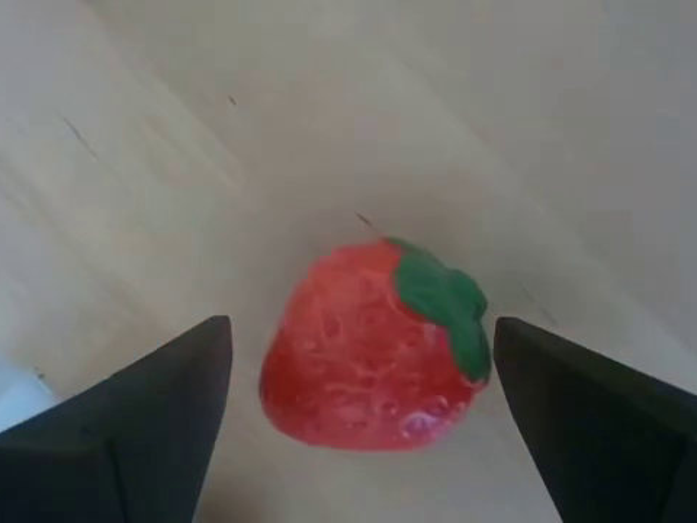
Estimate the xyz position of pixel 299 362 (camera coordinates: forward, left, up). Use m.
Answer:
(0.094, 0.010, -0.020)

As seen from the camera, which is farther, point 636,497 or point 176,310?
point 176,310

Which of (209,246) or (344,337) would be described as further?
(209,246)

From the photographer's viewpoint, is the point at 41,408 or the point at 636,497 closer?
the point at 636,497

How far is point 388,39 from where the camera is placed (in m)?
0.12

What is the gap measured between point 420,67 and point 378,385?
0.07m

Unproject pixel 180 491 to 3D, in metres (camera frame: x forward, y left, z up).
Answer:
(0.076, 0.027, -0.038)

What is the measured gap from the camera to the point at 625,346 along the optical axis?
11.4 centimetres

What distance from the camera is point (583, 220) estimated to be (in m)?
0.11

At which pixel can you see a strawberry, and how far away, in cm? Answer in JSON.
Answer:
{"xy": [375, 365], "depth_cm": 9.1}

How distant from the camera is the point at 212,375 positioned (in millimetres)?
88

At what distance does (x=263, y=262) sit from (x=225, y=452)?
0.171ft

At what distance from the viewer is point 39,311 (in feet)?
0.42

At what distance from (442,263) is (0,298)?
4.78 inches

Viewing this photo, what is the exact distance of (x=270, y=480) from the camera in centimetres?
12.4

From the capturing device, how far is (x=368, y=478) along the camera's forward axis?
0.12m

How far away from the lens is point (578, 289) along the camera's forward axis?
114 millimetres

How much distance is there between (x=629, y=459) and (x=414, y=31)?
98 mm
